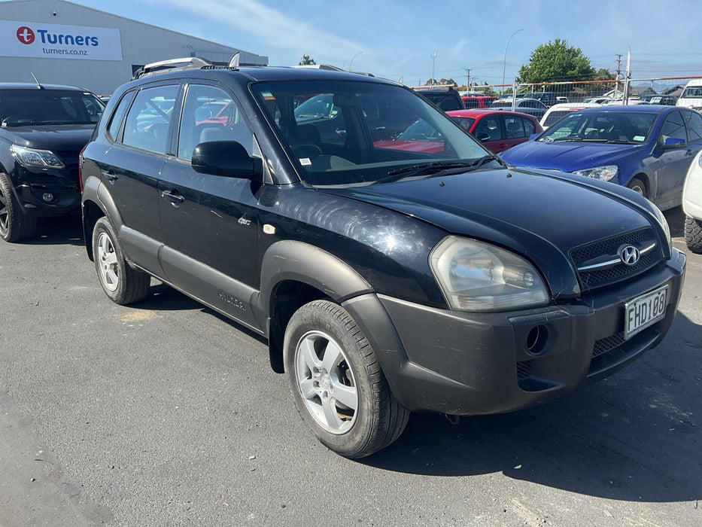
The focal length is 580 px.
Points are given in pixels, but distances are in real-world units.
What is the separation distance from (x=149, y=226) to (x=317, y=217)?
177cm

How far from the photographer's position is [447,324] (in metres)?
2.15

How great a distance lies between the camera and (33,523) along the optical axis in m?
2.32

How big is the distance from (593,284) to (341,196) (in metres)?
1.13

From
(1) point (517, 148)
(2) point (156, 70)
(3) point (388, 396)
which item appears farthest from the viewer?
(1) point (517, 148)

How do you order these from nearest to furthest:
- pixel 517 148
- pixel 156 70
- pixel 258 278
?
pixel 258 278 < pixel 156 70 < pixel 517 148

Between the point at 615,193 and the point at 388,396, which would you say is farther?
the point at 615,193

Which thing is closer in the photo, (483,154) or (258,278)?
(258,278)

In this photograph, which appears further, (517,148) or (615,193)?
(517,148)

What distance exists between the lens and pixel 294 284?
284 cm

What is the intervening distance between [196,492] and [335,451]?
24.9 inches

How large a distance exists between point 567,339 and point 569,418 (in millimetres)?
997

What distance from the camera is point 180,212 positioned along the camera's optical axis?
351cm

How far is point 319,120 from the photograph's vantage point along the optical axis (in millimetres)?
3309

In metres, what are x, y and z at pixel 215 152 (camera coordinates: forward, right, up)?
(2.84, -0.66, 0.54)

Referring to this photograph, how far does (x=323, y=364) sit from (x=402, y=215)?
795 mm

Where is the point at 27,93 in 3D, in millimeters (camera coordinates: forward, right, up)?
(7797, -4324, 2267)

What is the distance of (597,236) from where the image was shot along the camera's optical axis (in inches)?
98.3

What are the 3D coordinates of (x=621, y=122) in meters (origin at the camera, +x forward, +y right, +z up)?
(7.46, 3.46, 1.80)

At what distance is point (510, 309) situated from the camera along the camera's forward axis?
2.17m

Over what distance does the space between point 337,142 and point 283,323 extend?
1042mm

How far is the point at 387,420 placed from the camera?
8.11ft

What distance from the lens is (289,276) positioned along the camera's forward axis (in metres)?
2.70
